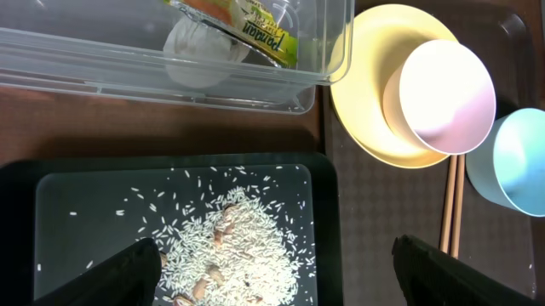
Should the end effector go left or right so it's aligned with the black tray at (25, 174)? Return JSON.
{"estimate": "left"}
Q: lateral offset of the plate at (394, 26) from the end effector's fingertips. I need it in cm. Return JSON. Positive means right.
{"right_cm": 14.0}
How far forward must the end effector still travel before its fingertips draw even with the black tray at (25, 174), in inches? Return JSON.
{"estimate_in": 4.6}
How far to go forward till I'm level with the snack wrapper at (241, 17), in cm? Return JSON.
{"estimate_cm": 22.2}
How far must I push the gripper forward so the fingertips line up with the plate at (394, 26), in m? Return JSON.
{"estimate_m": 0.281}
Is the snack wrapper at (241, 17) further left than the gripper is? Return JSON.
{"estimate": true}
